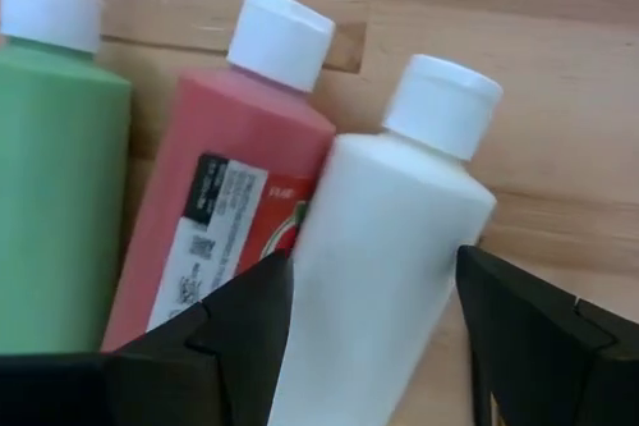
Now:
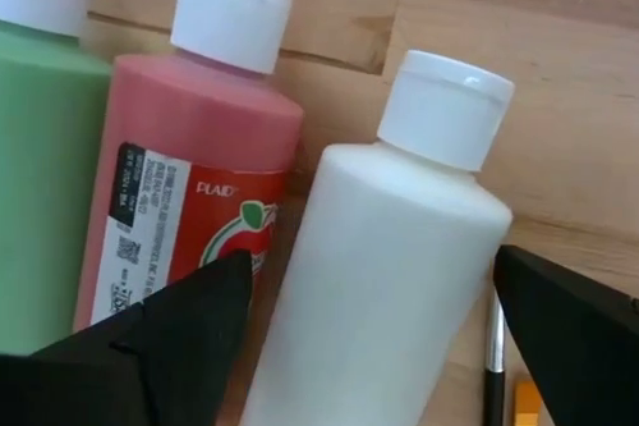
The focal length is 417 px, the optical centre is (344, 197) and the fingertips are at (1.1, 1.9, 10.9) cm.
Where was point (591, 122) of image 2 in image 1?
[542, 102]
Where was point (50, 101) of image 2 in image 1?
[84, 111]
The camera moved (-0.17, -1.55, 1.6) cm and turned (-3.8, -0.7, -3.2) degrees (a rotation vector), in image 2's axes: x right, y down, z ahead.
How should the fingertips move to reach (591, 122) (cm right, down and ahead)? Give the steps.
Match in image 1: (542, 102)
Lens distortion: small
Corrected for the turn = (542, 102) rotated by (3.8, 0.7, 3.2) degrees = (558, 83)
Parallax in y = 83 - 122 = -39 px
Pixels from centre = 83 - 197 = -114 px
Depth = (focal length * move down - pixels from centre * move ahead) / parallax = (417 * (-1.55) - (-114) * 1.6) / (-39) = (-646.35 - (-182.4)) / (-39) = -463.95 / (-39) = 11.9 cm
Right of the camera = (x - centre x) * depth / focal length = (591 - 344) * 11.9 / 417 = 7.0 cm
Down from the camera = (y - centre y) * depth / focal length = (122 - 197) * 11.9 / 417 = -2.1 cm
Offset = (right, down, depth) - fingertips = (7.0, -2.1, 11.9) - (1.1, 1.9, 10.9) = (5.9, -4.0, 1.0) cm
If I closed now, would that point be between the fingertips? no
